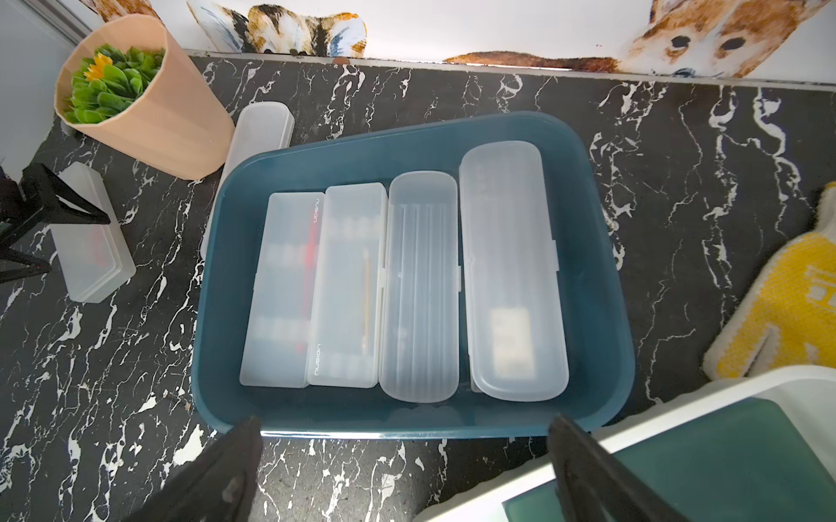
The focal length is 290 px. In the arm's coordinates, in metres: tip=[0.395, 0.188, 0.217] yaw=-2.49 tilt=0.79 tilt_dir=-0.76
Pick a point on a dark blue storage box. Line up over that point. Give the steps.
Dark blue storage box: at (602, 270)
Going straight down, the gripper lands at: (439, 391)
Offset right in the image ~ 0.128 m
Offset up in the image ~ 0.084 m
Image right, in the arm's axes = (cos(yaw), sin(yaw)) = (cos(-2.49), sin(-2.49)) = (-0.795, -0.606)
Image up, in the arm's axes = (-sin(yaw), cos(yaw)) = (0.606, -0.795)
Move = offset right * image right + offset up * image up = 0.128 * (-0.795, -0.606) + 0.084 * (0.606, -0.795) = (-0.051, -0.144) m
New position = tip + move = (0.395, 0.188) + (-0.051, -0.144) = (0.344, 0.044) m
Length of the move = sqrt((-0.051)**2 + (-0.144)**2) = 0.153 m
Lined up before the move (within 0.02 m)? 0.153 >= 0.02, so no
